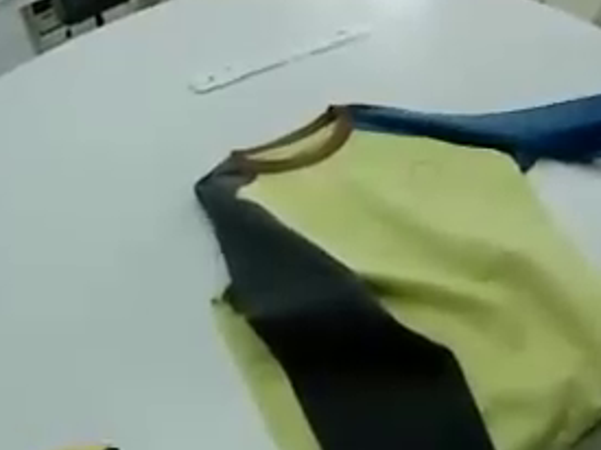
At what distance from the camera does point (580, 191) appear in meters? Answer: Point (580, 191) sits about 0.394 metres away.
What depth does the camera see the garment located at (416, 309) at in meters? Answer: Roughly 0.317 metres from the viewpoint.
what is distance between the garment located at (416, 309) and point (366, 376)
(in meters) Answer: I get 0.064 metres.
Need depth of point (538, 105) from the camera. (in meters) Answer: Maybe 0.511 metres.
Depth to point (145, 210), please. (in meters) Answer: Around 0.453 metres.
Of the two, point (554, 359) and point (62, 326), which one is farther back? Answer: It's point (62, 326).
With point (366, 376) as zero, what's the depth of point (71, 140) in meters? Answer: 0.308 metres, approximately.
